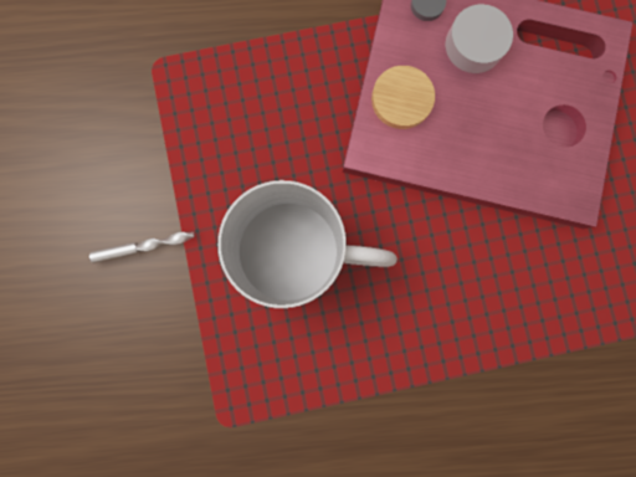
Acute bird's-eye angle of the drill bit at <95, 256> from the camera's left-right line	13 deg
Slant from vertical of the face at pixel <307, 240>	90 deg
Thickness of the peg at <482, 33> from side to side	2 inches
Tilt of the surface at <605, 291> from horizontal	0 deg
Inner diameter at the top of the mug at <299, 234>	3 inches
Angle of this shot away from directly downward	5 deg
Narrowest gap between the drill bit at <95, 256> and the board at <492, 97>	5 inches
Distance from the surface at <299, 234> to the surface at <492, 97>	8 inches
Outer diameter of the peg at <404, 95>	2 inches
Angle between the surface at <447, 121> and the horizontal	0 deg
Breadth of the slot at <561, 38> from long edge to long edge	1 inch
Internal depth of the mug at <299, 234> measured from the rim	3 inches
